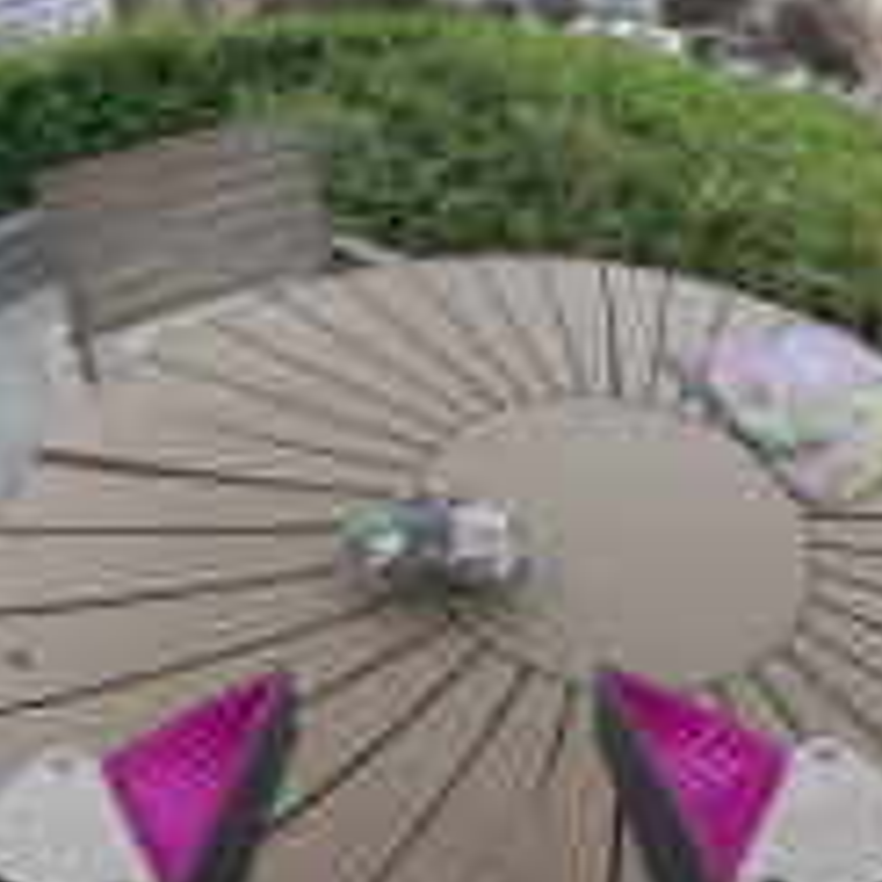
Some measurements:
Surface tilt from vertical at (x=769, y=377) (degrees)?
90 degrees

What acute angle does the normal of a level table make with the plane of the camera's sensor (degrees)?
37 degrees

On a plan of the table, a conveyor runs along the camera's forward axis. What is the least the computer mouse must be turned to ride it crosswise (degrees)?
0 degrees

